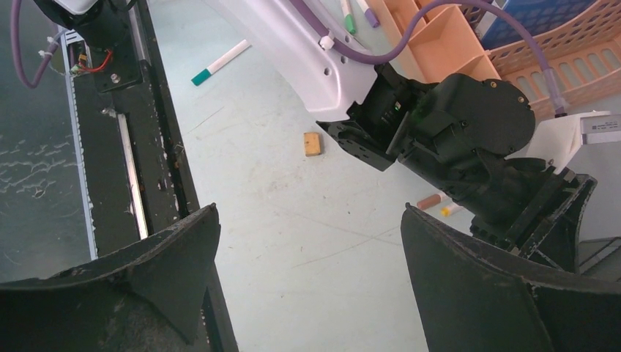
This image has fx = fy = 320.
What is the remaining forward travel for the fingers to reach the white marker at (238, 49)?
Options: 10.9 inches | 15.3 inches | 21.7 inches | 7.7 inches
15.3 inches

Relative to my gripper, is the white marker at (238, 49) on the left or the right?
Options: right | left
left

